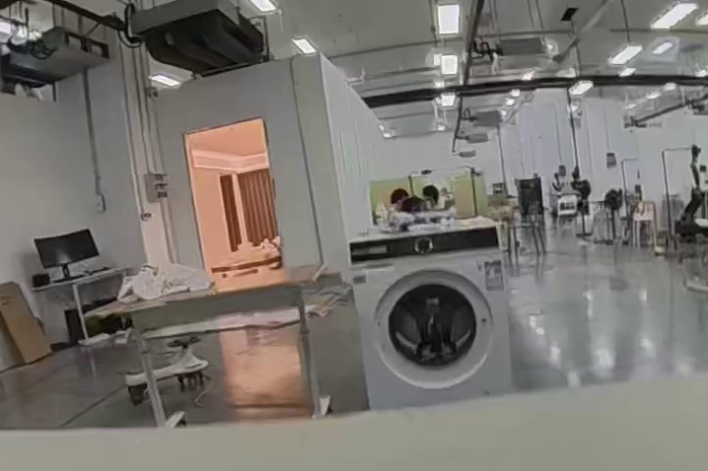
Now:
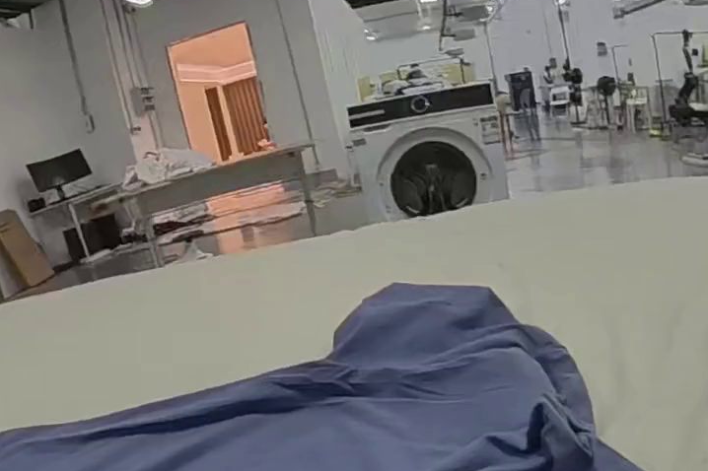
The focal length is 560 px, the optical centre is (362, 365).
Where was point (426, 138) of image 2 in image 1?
[428, 279]
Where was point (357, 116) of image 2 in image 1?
[359, 252]
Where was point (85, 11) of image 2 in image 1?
[107, 89]
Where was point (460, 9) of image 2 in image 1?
[475, 113]
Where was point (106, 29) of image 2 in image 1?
[127, 110]
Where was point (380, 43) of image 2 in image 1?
[395, 141]
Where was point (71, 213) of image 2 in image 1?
[74, 293]
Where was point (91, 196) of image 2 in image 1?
[95, 278]
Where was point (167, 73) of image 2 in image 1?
[182, 160]
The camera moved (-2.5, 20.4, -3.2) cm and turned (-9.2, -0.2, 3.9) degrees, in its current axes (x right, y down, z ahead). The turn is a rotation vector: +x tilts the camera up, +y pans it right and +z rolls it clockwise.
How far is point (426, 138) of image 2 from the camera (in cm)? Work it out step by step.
Match in image 1: (428, 279)
Lens distortion: too large to triangulate
Estimated depth: about 208.5 cm
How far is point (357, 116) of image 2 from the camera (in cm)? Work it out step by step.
Match in image 1: (359, 252)
Lens distortion: too large to triangulate
Estimated depth: about 208.6 cm
